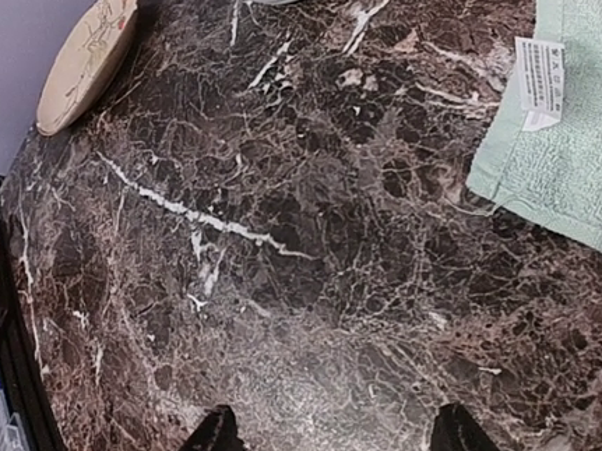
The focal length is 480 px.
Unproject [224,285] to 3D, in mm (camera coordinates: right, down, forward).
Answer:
(-42, 33, 257)

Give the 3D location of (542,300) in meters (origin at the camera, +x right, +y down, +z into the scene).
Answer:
(0.086, 0.029, 0.156)

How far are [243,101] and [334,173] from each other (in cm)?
10.0

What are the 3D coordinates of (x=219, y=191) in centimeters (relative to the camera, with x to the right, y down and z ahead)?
(-4.8, -2.0, 28.3)

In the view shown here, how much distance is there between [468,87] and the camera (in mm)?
201

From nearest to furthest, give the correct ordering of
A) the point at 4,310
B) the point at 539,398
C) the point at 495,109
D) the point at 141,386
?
the point at 539,398
the point at 495,109
the point at 141,386
the point at 4,310

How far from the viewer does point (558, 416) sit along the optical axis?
0.461 ft

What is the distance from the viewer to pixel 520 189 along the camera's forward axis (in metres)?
0.17

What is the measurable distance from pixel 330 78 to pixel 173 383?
7.60 inches

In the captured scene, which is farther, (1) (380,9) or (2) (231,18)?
(2) (231,18)

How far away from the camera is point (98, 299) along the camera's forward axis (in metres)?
0.33

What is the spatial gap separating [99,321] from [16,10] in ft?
1.61

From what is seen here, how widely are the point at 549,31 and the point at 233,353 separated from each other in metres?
0.21

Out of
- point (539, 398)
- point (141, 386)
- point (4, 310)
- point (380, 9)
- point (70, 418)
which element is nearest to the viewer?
point (539, 398)

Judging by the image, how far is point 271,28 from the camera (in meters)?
0.31

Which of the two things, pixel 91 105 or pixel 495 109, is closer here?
pixel 495 109

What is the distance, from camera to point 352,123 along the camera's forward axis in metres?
0.24

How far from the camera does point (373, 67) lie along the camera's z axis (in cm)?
24.0

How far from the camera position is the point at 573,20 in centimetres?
16.6

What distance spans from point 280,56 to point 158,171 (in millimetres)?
121

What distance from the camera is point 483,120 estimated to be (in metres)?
0.19

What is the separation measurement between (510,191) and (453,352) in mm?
65

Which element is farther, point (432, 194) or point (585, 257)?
point (432, 194)
